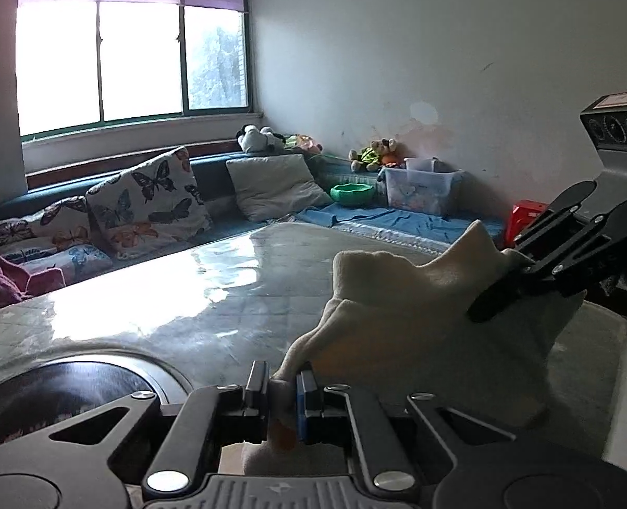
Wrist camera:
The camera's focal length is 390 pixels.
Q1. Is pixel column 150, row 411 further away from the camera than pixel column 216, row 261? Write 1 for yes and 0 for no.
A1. 0

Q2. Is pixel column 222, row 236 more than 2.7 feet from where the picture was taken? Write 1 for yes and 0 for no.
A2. 1

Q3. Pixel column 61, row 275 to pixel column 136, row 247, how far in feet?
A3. Roughly 1.7 feet in a straight line.

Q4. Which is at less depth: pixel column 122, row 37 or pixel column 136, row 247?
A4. Pixel column 136, row 247, it seems.

